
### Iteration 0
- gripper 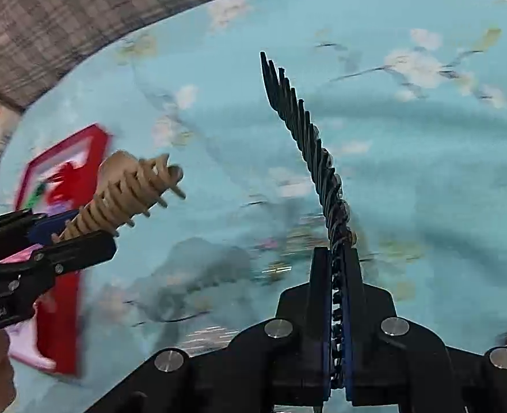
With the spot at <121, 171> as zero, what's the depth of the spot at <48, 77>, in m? Roughly 0.361 m
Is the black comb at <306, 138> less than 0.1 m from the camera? Nope

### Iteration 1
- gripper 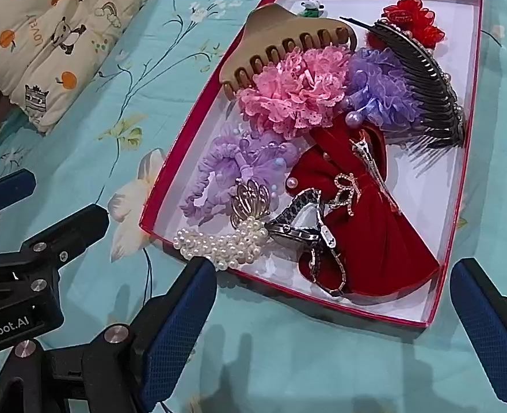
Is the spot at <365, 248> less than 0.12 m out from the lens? Nope
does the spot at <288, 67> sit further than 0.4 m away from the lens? Nope
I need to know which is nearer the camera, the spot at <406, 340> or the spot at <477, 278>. The spot at <477, 278>
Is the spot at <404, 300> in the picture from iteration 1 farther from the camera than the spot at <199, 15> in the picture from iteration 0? Nope
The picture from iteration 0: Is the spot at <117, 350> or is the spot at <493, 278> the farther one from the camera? The spot at <117, 350>
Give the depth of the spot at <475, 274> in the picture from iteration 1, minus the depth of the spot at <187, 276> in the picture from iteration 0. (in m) -0.175 m
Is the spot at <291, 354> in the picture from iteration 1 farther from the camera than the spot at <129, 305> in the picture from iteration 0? Nope
